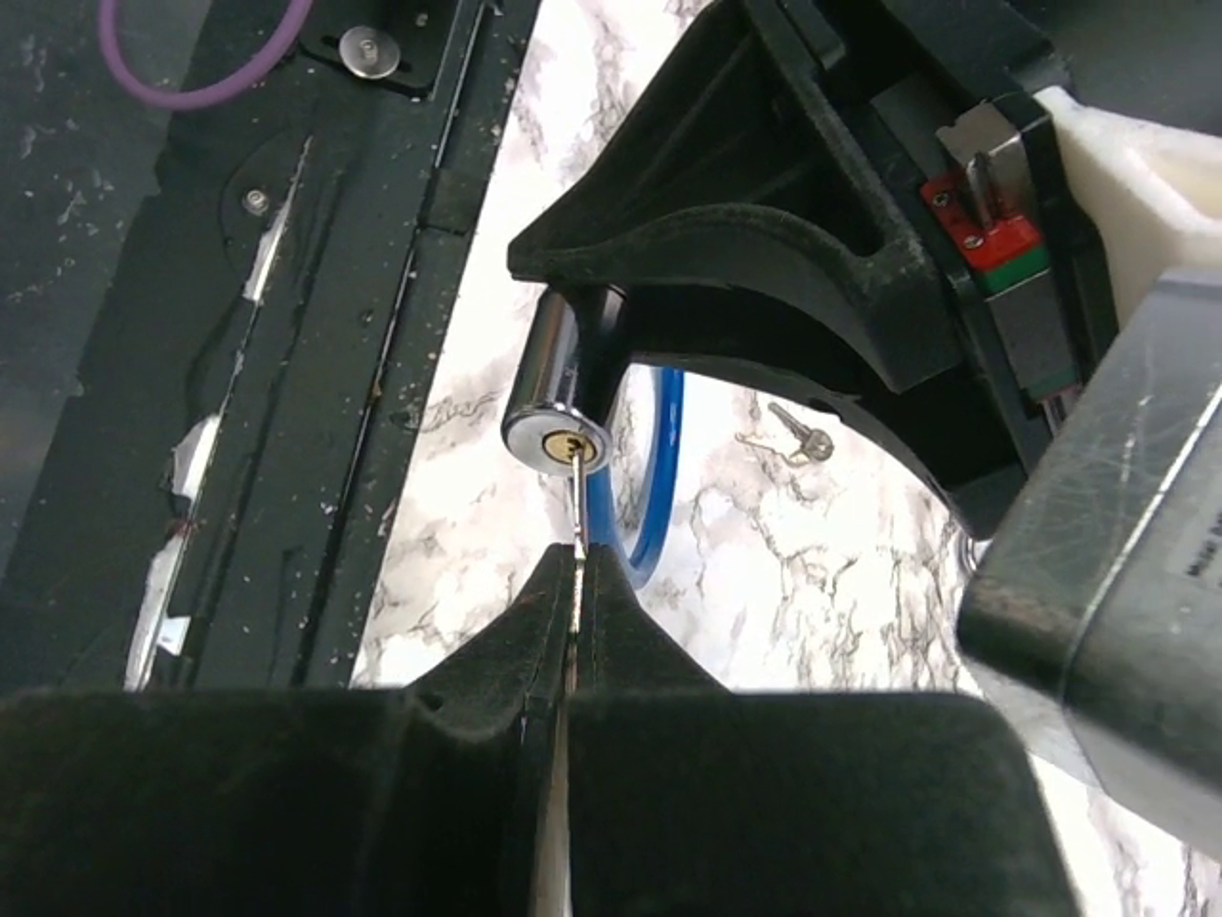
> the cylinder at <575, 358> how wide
2.1 cm
